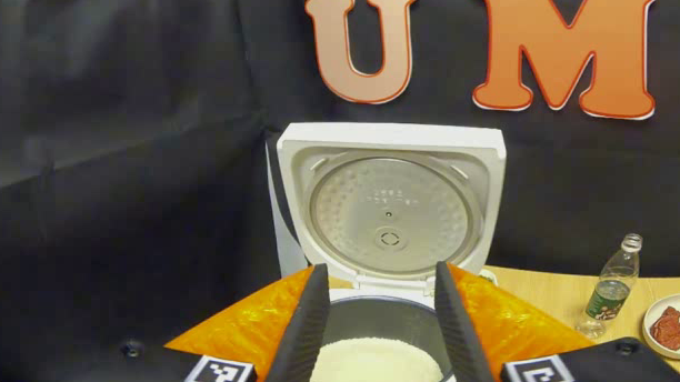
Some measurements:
Let me know the depth of the point at (x=332, y=67). Give it in centimeters. Just the number.
83.6
Let me know the depth of the point at (x=455, y=90). Give it in centimeters. Just the number.
66.1
Let me know the depth of the point at (x=197, y=168). Give it in centimeters. Just the number.
85.8
